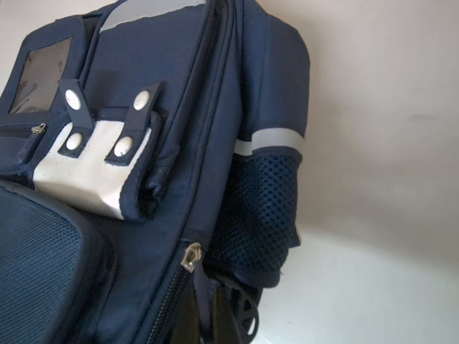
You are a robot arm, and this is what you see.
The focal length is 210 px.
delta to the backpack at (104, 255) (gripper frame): left by 5.0 centimetres, up by 0.8 centimetres and forward by 1.8 centimetres
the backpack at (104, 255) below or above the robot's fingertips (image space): above
